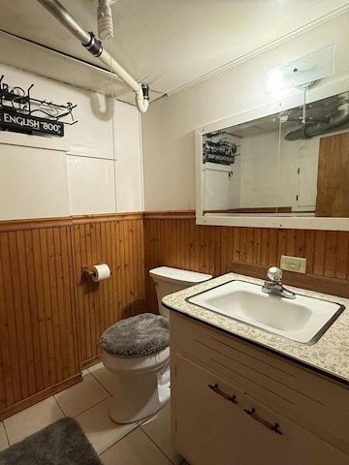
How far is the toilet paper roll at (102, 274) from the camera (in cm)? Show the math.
Edge pixels: (91, 276), (110, 276)
True span ≈ 14.4 cm
Apparent span = 110 − 91 = 19 px
Focal length ≈ 240 px
Distance = focal length × true span / apparent span = 240 × 14.4 / 19 = 181.9 cm
